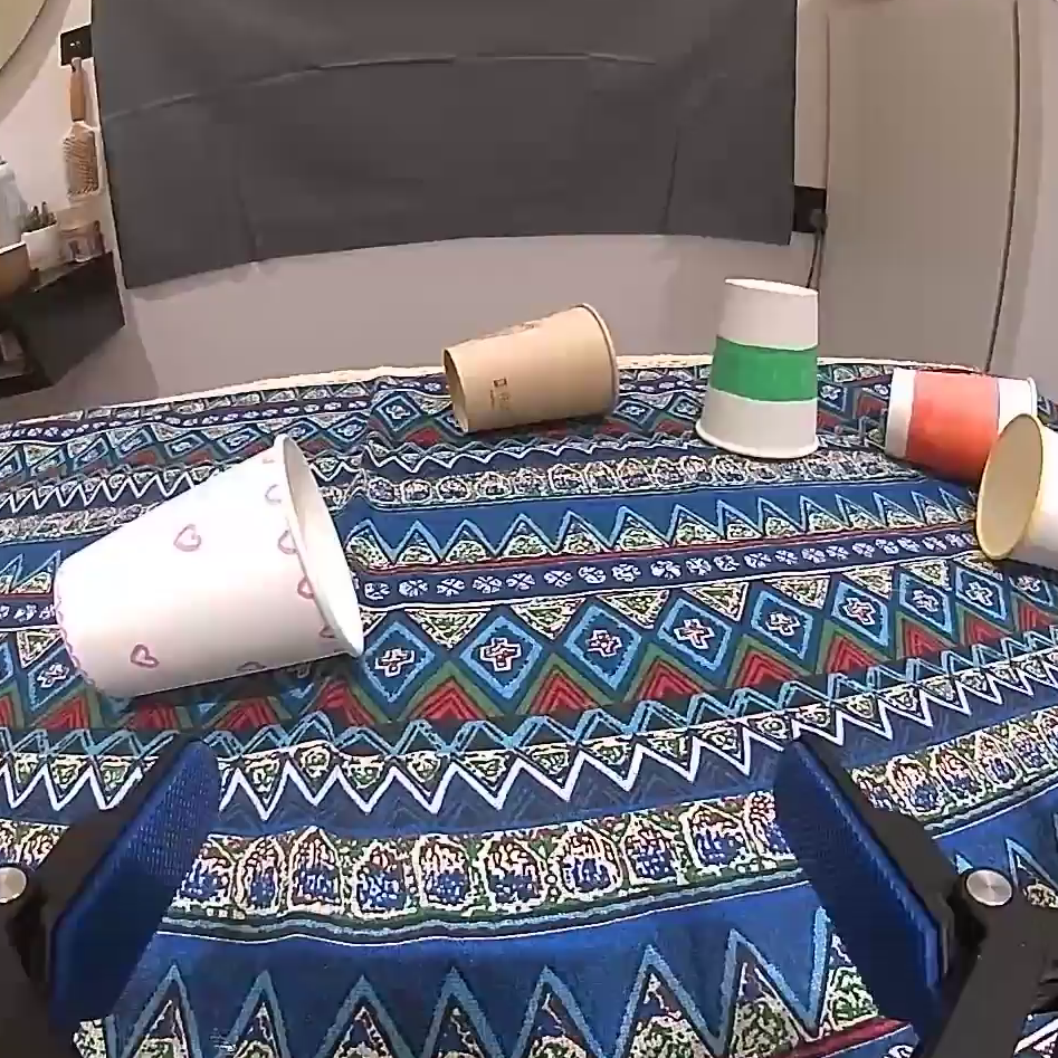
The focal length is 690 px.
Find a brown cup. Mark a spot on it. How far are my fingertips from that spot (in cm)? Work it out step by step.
Where the fingertips would meet: pixel (489, 728), depth ≈ 13.1 cm
Brown cup: pixel (553, 367), depth ≈ 36.9 cm
Forward = object depth - fingertip depth = 36.9 - 13.1 = 23.8 cm
Right of the fingertips ≈ 3.5 cm
Down from the fingertips ≈ -13.5 cm
Distance = √(forward² + right² + down²) = √(23.8² + 3.5² + (-13.5)²) = 27.6 cm
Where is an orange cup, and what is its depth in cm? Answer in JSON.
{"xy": [944, 417], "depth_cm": 32.1}
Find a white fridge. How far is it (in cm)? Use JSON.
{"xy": [1007, 186], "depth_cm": 61.1}
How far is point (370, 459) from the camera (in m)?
0.367
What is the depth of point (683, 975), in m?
0.139
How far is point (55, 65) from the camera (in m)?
0.756
